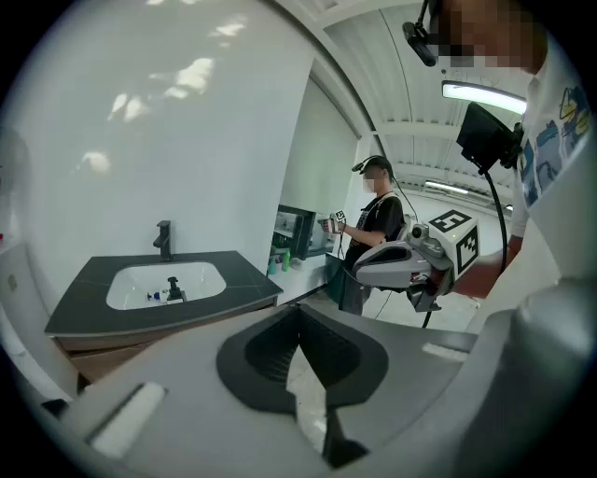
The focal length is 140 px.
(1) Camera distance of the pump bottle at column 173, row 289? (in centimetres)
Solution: The pump bottle at column 173, row 289 sits about 41.8cm away.
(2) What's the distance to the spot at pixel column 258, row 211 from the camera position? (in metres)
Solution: It's 0.916m away.
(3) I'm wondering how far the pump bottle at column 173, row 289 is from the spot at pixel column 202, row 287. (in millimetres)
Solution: About 128mm, straight-line.
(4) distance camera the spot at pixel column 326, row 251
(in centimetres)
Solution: Its depth is about 242.5cm.
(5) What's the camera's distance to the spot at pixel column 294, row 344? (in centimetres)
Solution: Approximately 9.4cm.
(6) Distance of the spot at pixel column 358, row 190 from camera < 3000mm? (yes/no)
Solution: Yes.
